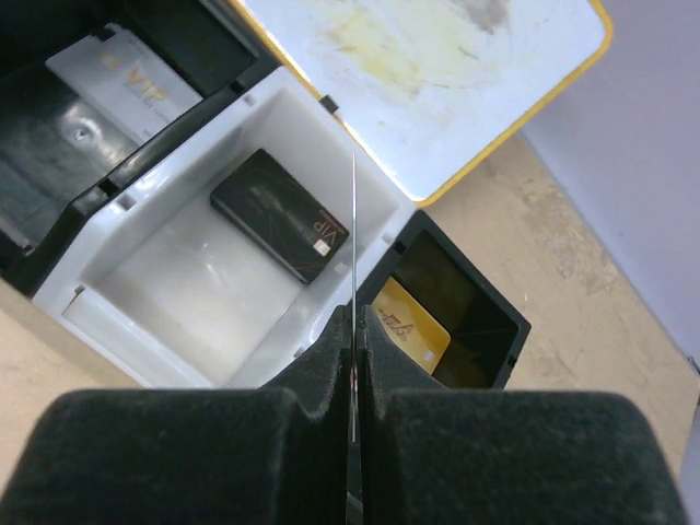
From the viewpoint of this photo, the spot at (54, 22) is 24.8 centimetres away.
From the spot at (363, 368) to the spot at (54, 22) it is 28.9 centimetres.
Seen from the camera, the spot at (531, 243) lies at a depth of 44.2 centimetres.
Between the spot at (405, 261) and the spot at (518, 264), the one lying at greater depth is the spot at (518, 264).
